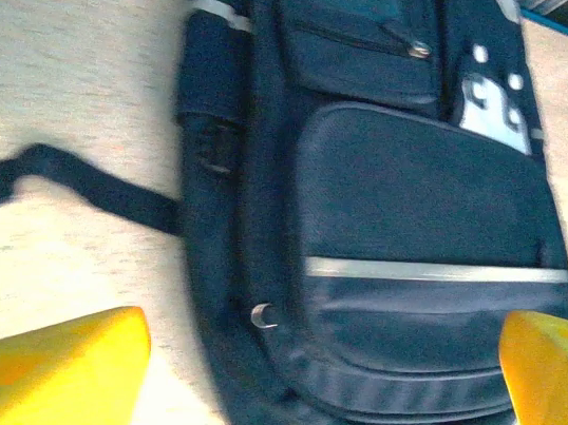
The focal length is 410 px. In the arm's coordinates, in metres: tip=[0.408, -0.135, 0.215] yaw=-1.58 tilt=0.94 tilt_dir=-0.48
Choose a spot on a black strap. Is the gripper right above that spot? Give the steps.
Black strap: at (76, 189)
Spot straight below the gripper: (155, 325)
Error right in the picture: about -0.058 m
Error up in the picture: about 0.079 m
Picture right, in the arm's axes = (cos(yaw), sin(yaw)) = (cos(-1.58), sin(-1.58)) = (-0.009, -1.000)
Picture up, in the arm's axes = (-sin(yaw), cos(yaw)) = (1.000, -0.009)
Move = error right * picture right + error up * picture up = -0.058 * (-0.009, -1.000) + 0.079 * (1.000, -0.009) = (0.080, 0.057) m
New position = tip + move = (0.408, -0.135) + (0.080, 0.057) = (0.488, -0.078) m
Distance to move = sqrt(0.080^2 + 0.057^2) = 0.098 m
Lined up (within 0.02 m)? 0.098 >= 0.02, so no
